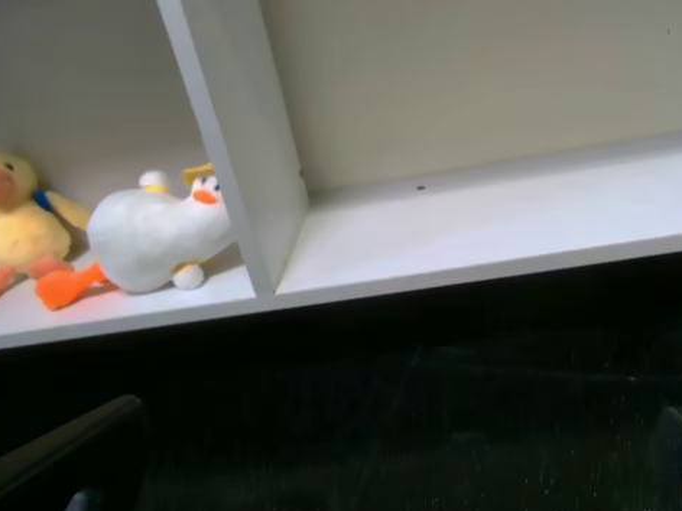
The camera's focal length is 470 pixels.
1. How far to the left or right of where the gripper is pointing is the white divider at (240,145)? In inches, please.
3.5 in to the left
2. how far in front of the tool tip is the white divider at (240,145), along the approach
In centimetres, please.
22.6 cm
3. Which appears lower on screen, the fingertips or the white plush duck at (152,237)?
the fingertips
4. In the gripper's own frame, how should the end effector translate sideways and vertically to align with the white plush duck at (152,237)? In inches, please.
6.3 in to the left, 2.5 in down
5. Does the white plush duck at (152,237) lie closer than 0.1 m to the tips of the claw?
nope
